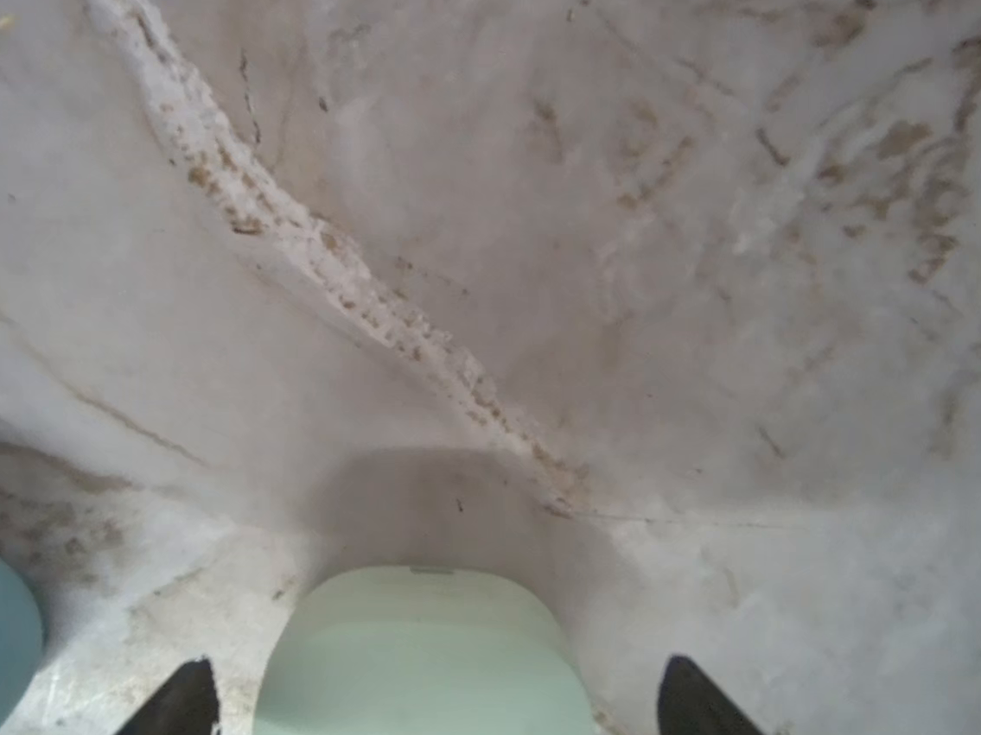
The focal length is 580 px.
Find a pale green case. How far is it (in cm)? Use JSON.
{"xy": [421, 731], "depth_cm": 9.4}
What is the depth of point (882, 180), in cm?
11.2
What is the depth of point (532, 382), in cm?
11.6
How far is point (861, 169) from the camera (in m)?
0.11
